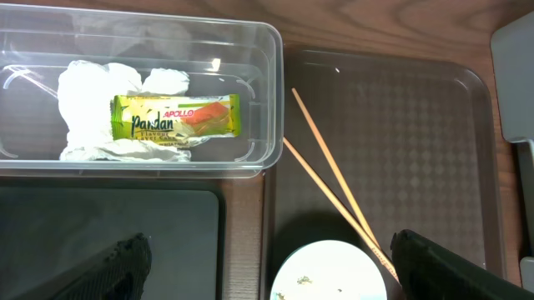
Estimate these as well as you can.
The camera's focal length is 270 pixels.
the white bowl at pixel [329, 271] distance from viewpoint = 0.30 metres
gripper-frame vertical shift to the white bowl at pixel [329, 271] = Down 0.18 metres
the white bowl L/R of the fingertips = Right
